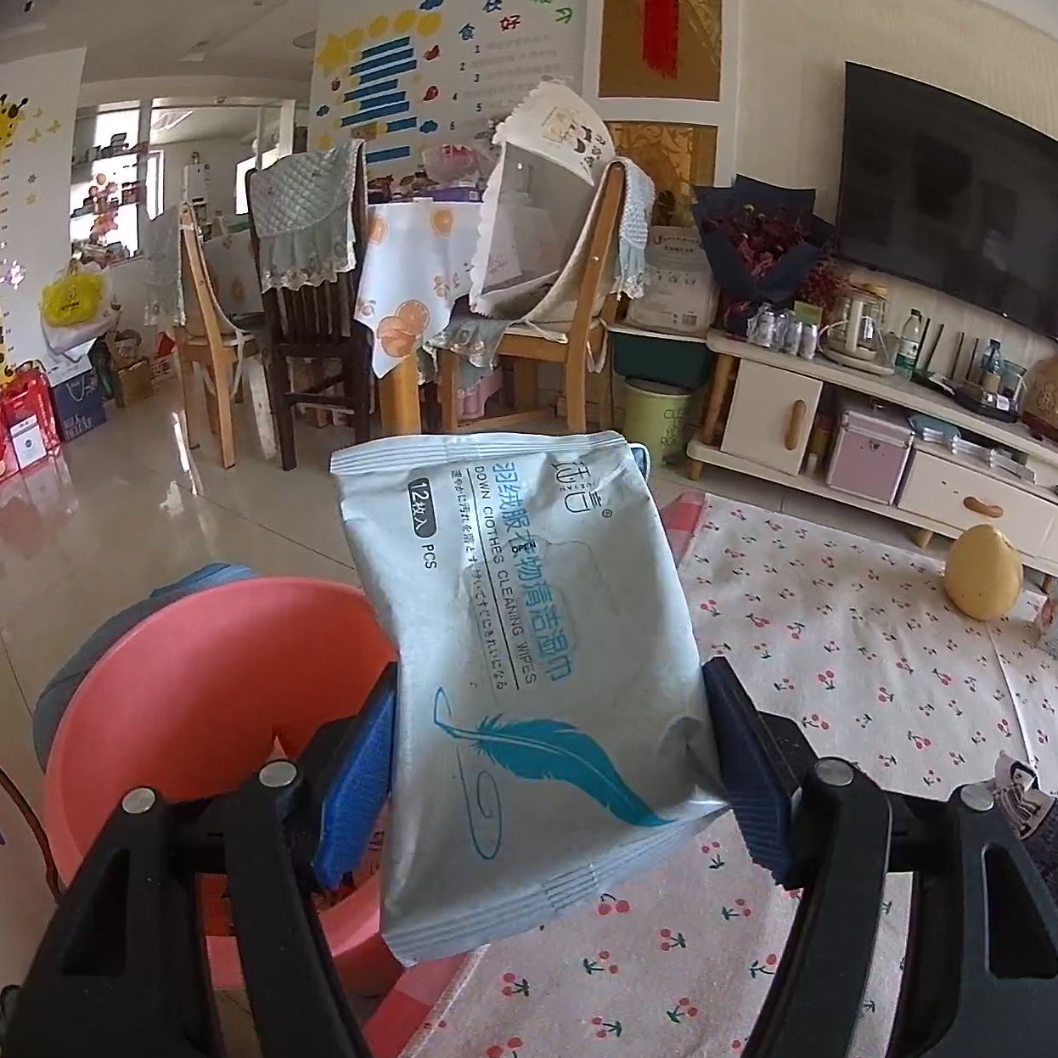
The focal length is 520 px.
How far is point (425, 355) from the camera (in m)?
1.397
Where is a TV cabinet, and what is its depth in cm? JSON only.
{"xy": [770, 415], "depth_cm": 133.6}
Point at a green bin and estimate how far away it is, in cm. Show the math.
Pixel: (655, 420)
Endpoints: (623, 419), (685, 428)
Size in the image = √((685 - 623)² + (428 - 419)²) = 63 px
Real size ≈ 19.6 cm
Distance from the camera = focal length × real size / size in the image = 520 × 19.6 / 63 = 161.8 cm
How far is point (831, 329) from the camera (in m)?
1.239
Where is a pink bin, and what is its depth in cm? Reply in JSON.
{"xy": [209, 688], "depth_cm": 25.8}
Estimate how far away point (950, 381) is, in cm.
122.0
